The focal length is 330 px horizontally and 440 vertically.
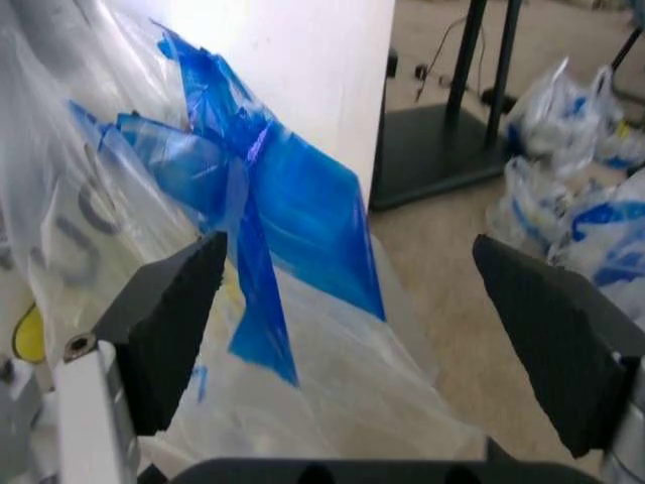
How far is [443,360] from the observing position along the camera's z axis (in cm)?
71.8

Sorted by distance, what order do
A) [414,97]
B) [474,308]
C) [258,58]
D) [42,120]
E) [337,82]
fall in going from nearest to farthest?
[42,120] → [258,58] → [337,82] → [474,308] → [414,97]

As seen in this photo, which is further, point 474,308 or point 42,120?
point 474,308

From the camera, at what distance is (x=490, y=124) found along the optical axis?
47.76 inches

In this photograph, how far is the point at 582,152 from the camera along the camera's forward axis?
1113 mm

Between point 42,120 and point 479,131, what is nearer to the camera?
point 42,120

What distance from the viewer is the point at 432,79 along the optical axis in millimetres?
1797

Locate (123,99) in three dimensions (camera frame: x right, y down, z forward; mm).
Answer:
(-156, -85, 256)

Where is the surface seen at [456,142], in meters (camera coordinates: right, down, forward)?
(0.498, -0.280, 1.210)

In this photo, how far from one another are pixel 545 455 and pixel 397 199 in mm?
595

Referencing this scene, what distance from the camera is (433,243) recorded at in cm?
96.2

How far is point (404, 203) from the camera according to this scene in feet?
3.38

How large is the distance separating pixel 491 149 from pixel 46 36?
1269 millimetres

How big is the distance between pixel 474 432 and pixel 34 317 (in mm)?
666

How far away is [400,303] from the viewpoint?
0.81m

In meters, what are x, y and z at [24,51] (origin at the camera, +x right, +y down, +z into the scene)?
(-0.196, -0.095, 0.215)

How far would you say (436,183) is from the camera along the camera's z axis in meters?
1.05

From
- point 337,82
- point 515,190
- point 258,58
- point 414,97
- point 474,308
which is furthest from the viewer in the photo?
point 414,97

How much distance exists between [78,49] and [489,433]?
73.0 centimetres

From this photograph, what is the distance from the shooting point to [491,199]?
3.662 feet

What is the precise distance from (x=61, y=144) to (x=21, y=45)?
5.3 cm

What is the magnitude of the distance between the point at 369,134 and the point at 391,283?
0.34 m

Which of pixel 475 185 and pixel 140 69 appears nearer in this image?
pixel 140 69
